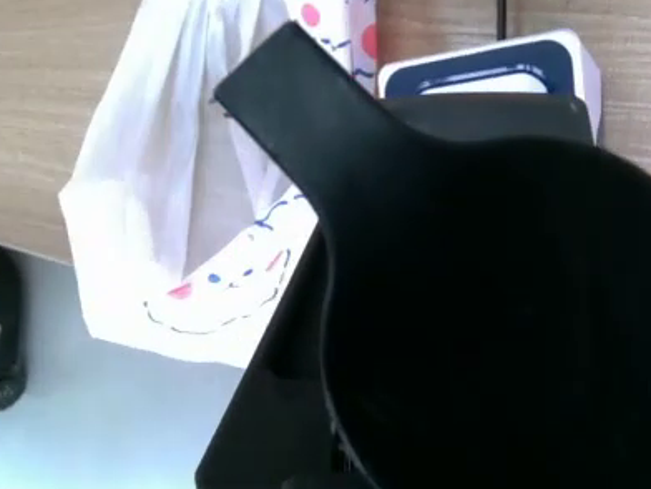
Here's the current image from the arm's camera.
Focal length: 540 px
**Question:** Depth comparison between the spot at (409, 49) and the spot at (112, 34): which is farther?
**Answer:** the spot at (112, 34)

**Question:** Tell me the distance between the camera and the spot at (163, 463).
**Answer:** around 1.36 metres

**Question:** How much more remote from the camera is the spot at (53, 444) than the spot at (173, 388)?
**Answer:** around 0.21 metres

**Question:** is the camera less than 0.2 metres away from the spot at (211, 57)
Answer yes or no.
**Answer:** no

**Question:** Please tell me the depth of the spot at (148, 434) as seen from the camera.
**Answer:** around 1.38 metres

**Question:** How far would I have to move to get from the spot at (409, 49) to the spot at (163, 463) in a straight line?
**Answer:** around 1.30 metres

